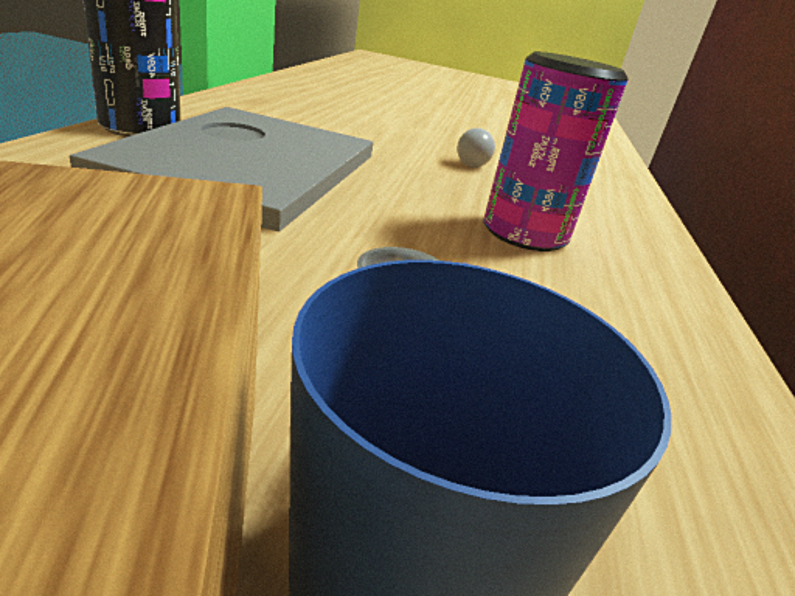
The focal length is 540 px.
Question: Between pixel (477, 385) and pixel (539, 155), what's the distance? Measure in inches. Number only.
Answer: 8.9

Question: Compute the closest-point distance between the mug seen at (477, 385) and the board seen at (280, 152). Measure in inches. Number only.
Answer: 6.6

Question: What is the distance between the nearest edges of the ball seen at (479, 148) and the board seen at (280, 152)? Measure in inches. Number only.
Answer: 3.3

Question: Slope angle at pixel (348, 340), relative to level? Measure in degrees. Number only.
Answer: 87

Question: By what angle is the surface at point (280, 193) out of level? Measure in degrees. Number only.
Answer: 0

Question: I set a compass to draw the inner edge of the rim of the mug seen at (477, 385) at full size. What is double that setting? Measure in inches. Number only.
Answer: 3.0

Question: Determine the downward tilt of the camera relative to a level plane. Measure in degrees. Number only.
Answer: 31

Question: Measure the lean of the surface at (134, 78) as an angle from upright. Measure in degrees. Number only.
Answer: 0

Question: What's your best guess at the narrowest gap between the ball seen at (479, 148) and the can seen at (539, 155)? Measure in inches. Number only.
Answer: 4.1

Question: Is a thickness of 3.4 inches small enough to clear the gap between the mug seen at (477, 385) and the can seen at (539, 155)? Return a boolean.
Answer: true

